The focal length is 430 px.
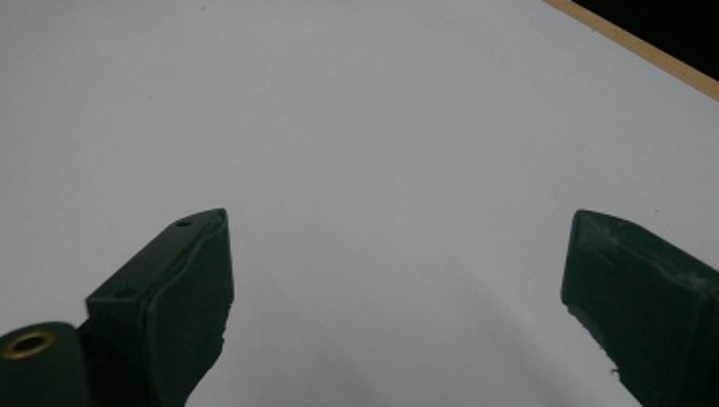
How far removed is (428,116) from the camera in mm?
246

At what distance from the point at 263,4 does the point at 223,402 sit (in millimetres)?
265

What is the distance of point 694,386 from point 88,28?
0.999 feet

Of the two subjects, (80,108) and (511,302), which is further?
(80,108)

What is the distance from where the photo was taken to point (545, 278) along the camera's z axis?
0.597 ft

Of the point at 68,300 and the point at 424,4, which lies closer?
the point at 68,300

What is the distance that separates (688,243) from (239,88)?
0.797ft

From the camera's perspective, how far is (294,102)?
0.766 feet

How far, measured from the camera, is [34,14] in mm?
247

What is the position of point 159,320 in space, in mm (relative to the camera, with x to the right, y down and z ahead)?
(-30, 18, 64)

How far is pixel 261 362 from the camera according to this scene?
13.9cm

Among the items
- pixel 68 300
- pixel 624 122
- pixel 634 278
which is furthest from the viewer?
pixel 624 122

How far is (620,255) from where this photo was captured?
0.258 ft

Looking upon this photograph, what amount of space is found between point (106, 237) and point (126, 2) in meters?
0.188

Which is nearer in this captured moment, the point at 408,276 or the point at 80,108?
the point at 408,276

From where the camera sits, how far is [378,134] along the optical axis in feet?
0.746

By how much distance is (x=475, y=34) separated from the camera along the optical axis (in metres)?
0.328

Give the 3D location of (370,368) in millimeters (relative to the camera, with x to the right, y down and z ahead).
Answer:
(4, 55, 144)

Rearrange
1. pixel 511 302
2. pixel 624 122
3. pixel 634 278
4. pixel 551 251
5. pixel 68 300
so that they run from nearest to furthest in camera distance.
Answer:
pixel 634 278
pixel 68 300
pixel 511 302
pixel 551 251
pixel 624 122

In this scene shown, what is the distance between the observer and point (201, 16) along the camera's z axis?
0.909 feet

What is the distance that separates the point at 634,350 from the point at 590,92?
0.885 feet

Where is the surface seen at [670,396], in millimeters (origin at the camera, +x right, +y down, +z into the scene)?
(50, 31, 69)

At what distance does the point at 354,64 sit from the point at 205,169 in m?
0.125
